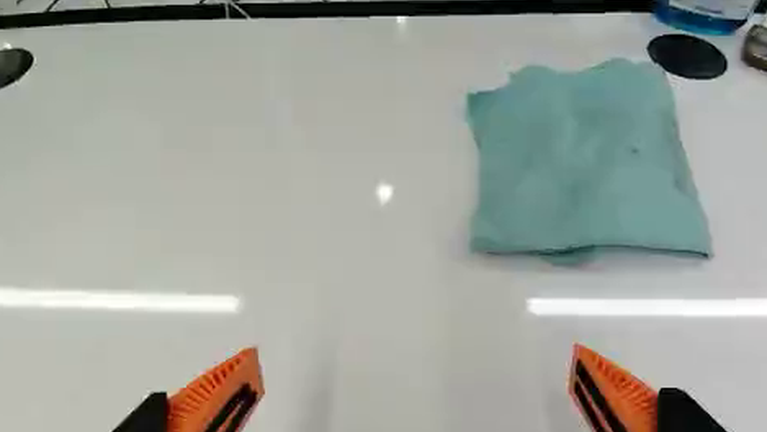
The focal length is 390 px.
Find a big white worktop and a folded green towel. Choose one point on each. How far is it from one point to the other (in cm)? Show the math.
Big white worktop: at (200, 192), depth ≈ 35.5 cm
Folded green towel: at (586, 157), depth ≈ 33.7 cm
Difference in the image plane ≈ 34.5 cm
Depth difference = 35.5 − 33.7 = 1.8 cm
Distance = √(difference in the image plane² + depth difference²) = √(34.5² + 1.8²) = 34.5 cm
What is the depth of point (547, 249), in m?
0.301
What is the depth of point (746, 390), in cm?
26.3
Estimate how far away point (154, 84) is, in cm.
43.7
